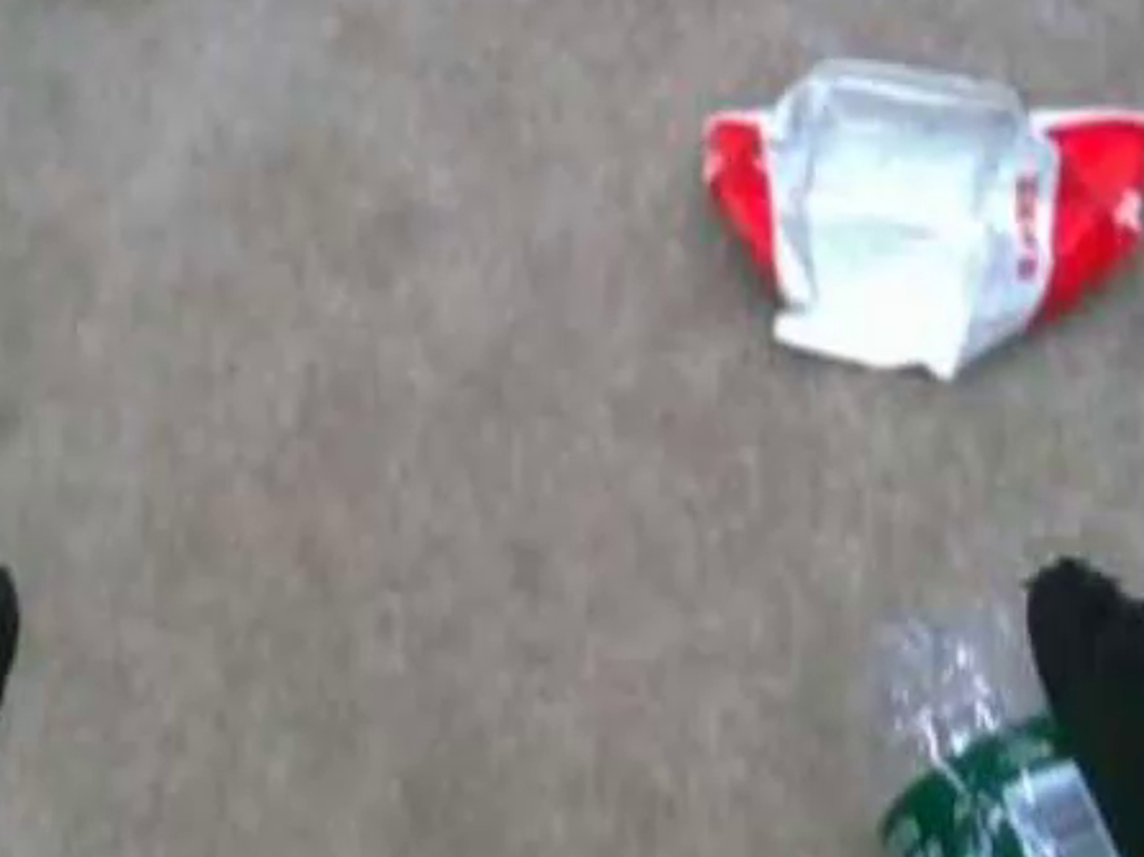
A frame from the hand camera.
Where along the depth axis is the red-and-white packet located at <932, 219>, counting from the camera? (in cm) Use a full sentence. The camera sees the red-and-white packet located at <932, 219> at a depth of 43.6 cm.
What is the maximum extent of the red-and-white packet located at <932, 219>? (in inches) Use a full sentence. In the real world, the longest dimension of the red-and-white packet located at <932, 219> is about 5.6 in.
